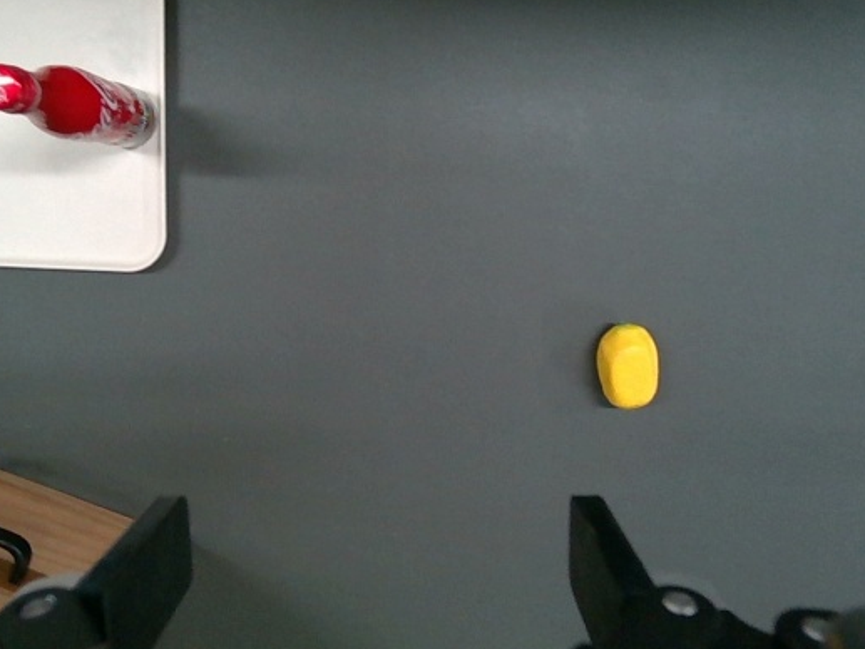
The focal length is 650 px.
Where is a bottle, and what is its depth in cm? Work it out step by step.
Pixel: (72, 102)
Opposite edges: (58, 136), (72, 67)
Apparent span = sqrt((72 - 58)**2 + (136 - 67)**2) = 70 px
Physical span ~ 4.8 cm
Depth = focal length * physical span / apparent span = 650 * 4.8 / 70 = 44.6 cm
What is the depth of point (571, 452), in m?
0.631
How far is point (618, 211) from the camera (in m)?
0.597
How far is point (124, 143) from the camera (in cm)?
53.8
